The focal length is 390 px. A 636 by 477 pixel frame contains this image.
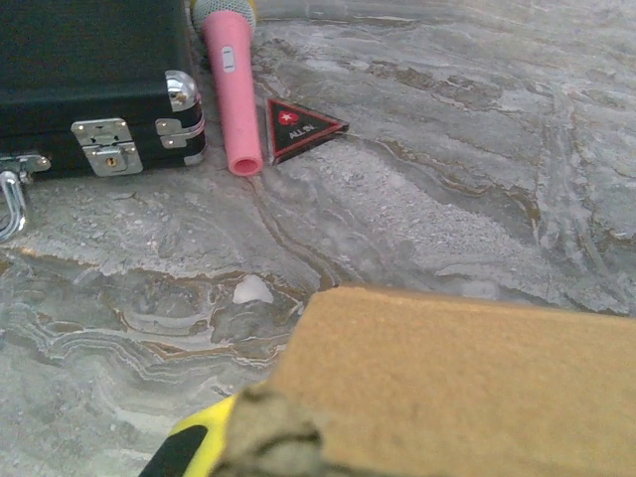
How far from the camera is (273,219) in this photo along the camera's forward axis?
24.4 centimetres

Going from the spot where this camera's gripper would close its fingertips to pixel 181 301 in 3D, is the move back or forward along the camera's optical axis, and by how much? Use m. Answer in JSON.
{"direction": "forward", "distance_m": 0.115}

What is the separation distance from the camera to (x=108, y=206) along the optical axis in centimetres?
23.5

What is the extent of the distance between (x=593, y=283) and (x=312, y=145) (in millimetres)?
205

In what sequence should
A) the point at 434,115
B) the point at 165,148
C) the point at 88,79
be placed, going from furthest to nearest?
the point at 434,115
the point at 165,148
the point at 88,79

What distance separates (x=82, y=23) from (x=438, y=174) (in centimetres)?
24.2

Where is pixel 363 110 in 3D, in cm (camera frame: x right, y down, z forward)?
(3.2, -10.2, 31.0)

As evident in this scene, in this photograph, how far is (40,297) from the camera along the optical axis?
20.1 cm

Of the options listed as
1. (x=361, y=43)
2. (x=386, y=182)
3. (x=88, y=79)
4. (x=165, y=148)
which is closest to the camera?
(x=88, y=79)

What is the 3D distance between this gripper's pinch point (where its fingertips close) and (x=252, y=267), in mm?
139

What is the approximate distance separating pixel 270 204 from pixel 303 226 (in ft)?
0.09

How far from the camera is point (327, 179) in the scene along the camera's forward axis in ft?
0.88

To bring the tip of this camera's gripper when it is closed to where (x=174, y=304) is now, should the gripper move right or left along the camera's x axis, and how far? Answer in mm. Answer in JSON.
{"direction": "left", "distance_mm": 80}

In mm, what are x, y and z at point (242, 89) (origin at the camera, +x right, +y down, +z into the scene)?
(-55, -102, 266)

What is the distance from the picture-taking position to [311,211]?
25.0 cm

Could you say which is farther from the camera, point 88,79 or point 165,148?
point 165,148

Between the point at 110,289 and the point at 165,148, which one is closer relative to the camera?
the point at 110,289

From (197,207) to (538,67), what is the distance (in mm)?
350

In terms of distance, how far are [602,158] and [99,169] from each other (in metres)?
0.37

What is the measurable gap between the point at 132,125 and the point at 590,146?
342 mm

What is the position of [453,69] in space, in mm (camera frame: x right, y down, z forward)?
(120, -157, 357)

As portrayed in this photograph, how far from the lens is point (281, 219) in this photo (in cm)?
24.5

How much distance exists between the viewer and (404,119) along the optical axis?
1.016 ft

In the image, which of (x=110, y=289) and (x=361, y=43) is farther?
(x=361, y=43)

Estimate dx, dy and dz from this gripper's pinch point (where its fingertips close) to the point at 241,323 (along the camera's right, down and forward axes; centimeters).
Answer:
(-4.4, 0.9, 11.2)

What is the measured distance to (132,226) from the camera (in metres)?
0.23

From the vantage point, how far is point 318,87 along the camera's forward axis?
31.9cm
